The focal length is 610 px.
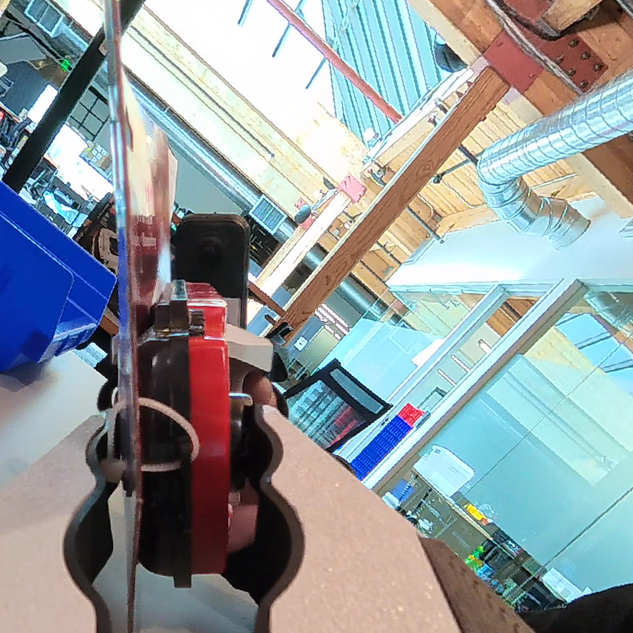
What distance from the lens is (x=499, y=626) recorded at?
0.254 ft

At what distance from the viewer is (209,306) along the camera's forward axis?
0.142 metres

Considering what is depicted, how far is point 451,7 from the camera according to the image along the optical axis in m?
4.349

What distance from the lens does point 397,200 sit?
4310mm

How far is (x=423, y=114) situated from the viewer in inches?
209.70

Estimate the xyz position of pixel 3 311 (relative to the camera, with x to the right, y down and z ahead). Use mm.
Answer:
(-247, -5, 457)

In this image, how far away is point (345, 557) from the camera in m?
0.086

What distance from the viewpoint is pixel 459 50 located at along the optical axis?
446.1 cm

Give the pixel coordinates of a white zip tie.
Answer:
(170,443)

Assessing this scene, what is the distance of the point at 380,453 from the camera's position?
479.8 cm
